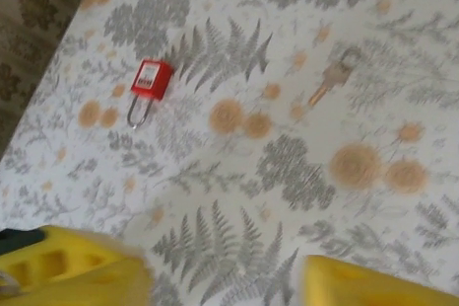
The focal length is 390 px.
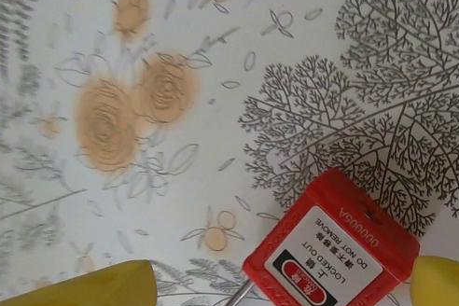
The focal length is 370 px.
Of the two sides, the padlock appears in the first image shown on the left.
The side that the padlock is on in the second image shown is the right.
